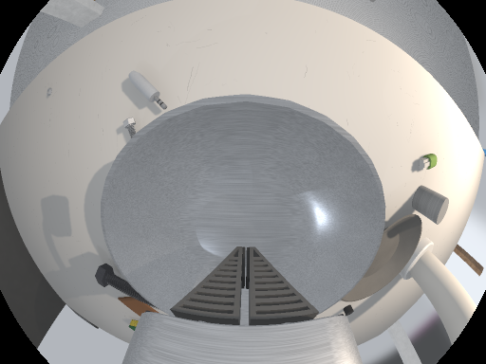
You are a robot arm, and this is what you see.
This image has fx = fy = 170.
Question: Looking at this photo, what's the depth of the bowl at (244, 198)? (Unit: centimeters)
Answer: The camera is 12.4 cm from the bowl at (244, 198).

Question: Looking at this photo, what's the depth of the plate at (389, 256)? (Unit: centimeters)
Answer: The camera is 15.4 cm from the plate at (389, 256).

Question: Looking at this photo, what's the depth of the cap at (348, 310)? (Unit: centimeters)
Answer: The camera is 18.5 cm from the cap at (348, 310).

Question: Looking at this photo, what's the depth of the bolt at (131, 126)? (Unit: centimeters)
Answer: The camera is 10.4 cm from the bolt at (131, 126).

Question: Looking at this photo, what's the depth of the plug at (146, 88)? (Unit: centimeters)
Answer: The camera is 9.2 cm from the plug at (146, 88).

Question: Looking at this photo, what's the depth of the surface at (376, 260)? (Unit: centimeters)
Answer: The camera is 15.3 cm from the surface at (376, 260).

